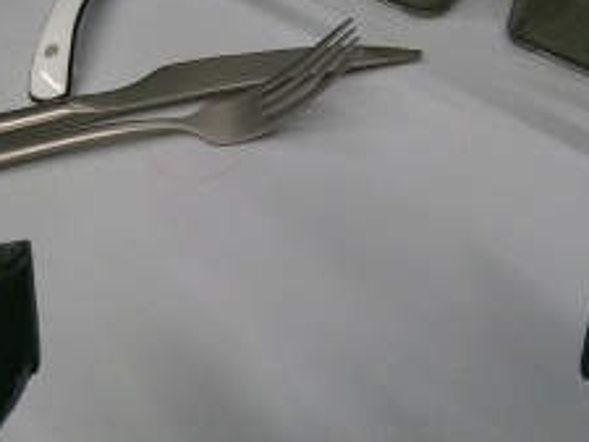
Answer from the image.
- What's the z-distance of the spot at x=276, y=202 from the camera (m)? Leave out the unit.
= 0.175
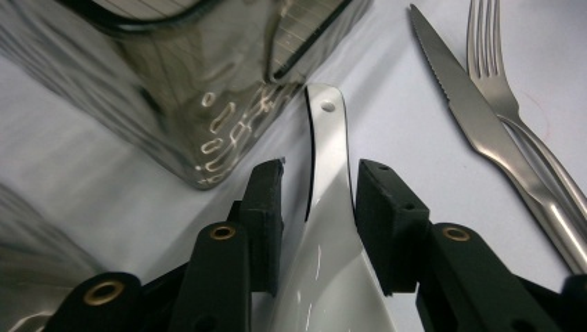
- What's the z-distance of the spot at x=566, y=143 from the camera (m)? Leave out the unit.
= 0.152
